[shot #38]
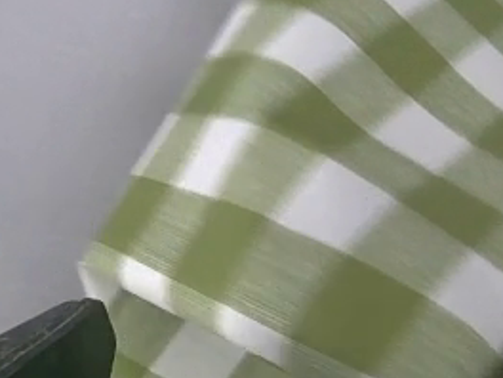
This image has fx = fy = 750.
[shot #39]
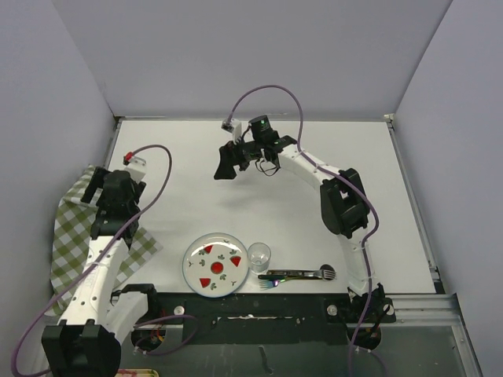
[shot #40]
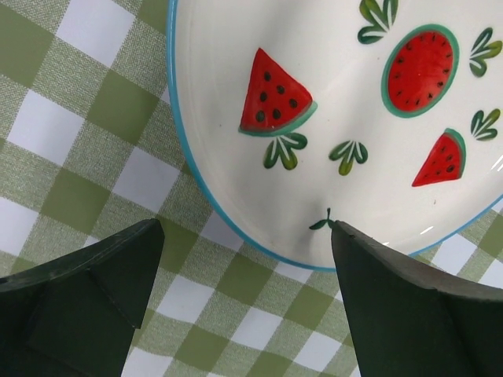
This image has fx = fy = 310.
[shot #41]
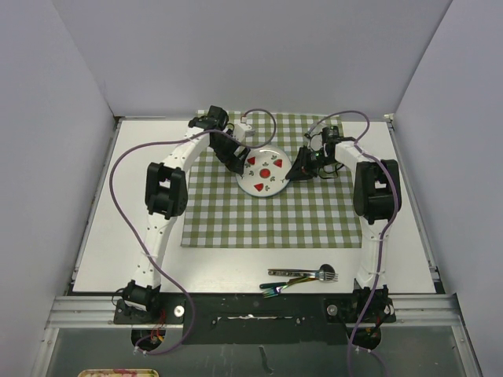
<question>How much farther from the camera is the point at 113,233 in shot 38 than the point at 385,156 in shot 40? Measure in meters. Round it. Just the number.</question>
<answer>0.08</answer>
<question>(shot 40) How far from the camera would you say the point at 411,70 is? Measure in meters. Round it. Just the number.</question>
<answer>0.15</answer>
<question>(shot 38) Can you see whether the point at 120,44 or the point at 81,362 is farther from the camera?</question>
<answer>point at 120,44</answer>
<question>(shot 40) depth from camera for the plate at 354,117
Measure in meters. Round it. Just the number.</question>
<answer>0.15</answer>
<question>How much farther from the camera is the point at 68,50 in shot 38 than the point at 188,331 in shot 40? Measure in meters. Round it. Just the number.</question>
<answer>0.11</answer>
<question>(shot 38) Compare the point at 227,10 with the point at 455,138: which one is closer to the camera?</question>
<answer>point at 455,138</answer>
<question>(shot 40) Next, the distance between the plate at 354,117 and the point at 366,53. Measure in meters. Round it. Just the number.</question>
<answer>0.03</answer>
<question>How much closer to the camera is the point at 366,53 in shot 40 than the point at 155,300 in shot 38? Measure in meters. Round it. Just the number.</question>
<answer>0.08</answer>
